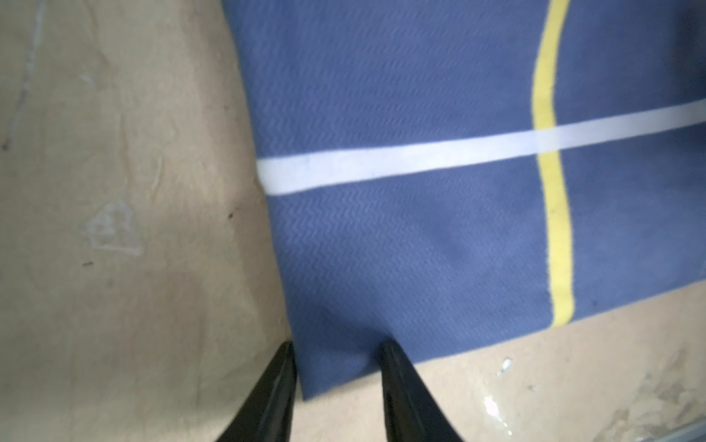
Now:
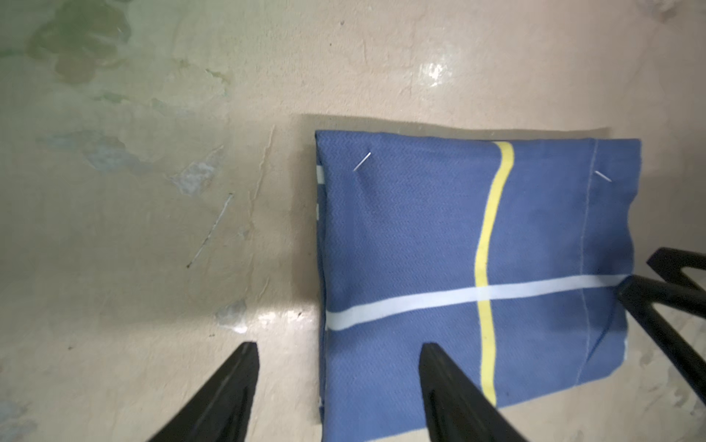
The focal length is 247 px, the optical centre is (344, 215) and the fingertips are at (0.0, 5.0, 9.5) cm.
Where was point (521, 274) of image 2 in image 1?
[613, 102]
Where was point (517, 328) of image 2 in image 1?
[608, 190]
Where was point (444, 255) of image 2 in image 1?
[480, 68]
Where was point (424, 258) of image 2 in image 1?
[445, 73]
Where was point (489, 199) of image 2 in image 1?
out of view
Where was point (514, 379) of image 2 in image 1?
[605, 275]
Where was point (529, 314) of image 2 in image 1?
[629, 166]
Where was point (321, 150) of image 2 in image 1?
out of view
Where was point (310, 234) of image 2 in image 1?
[219, 69]
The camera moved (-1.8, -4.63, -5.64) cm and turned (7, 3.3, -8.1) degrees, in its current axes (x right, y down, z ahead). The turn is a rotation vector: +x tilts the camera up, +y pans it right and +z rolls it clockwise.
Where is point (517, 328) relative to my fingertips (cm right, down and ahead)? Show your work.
Match in image 1: (608, 190)
Lens distortion: small, but non-square pixels can throw off triangulation
Estimated depth ≈ 15.2 cm
Right of the camera ≈ 10.7 cm
Down from the camera ≈ 6.5 cm
Offset = (right, down, depth) - fingertips = (10.7, 6.5, 15.2) - (0.0, 5.0, 9.5) = (10.7, 1.5, 5.7) cm
Between the fingers? no
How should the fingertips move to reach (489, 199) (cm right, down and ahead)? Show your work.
Match in image 1: out of view, so can't triangulate
Estimated depth ≈ 14.2 cm
Right of the camera = (x - centre x) × depth / focal length = (489 - 344) × 14.2 / 247 = 8.3 cm
Down from the camera = (y - centre y) × depth / focal length = (199 - 215) × 14.2 / 247 = -0.9 cm
Offset = (right, down, depth) - fingertips = (8.3, -0.9, 14.2) - (0.0, 5.0, 9.5) = (8.3, -5.9, 4.7) cm
Between the fingers? no
